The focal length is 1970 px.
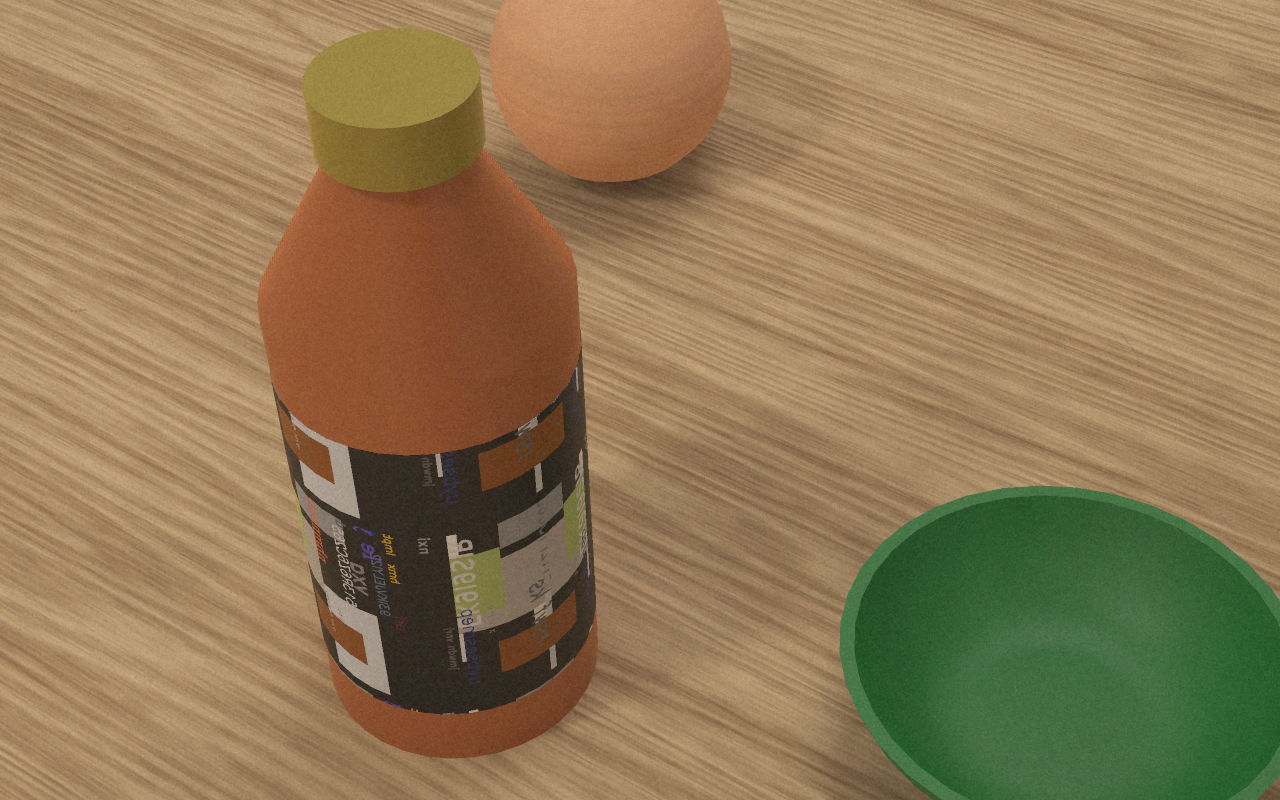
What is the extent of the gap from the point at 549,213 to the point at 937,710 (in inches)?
7.83

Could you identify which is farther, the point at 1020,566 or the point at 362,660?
the point at 1020,566

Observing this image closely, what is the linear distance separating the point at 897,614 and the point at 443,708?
0.10 m

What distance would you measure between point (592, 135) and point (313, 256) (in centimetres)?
18.9

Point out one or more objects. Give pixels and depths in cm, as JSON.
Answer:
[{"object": "bottle", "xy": [432, 409], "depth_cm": 34.5}]

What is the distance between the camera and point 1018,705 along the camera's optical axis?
41.5 cm

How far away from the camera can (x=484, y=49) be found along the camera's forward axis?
2.000ft

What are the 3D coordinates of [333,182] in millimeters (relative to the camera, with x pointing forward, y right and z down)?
(338, -53, -37)

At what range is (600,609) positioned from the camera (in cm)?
44.2

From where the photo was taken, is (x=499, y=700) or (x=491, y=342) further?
(x=499, y=700)

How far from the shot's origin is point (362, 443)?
35.2cm

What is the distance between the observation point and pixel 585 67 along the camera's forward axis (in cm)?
51.2

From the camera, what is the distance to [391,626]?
386 millimetres

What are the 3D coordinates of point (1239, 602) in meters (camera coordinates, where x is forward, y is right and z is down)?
(0.411, 0.125, 0.042)

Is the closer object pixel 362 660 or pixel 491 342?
pixel 491 342

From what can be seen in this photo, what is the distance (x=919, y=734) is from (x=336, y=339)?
15.0 centimetres

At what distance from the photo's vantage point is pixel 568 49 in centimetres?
51.2

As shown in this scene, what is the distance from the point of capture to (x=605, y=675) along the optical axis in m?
0.43
